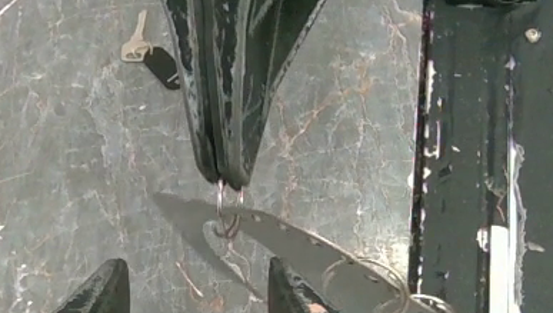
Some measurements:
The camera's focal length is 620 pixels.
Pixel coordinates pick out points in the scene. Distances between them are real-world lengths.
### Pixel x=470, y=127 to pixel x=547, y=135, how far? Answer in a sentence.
Pixel x=470, y=127 and pixel x=547, y=135 are 53 mm apart.

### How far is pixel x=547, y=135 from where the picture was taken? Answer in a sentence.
Measured from the camera, pixel x=547, y=135 is 476 mm away.

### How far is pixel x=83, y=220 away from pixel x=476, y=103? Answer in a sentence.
As the crow flies, pixel x=83, y=220 to pixel x=476, y=103 is 321 mm.

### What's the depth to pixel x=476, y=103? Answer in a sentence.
Pixel x=476, y=103 is at a depth of 493 mm.

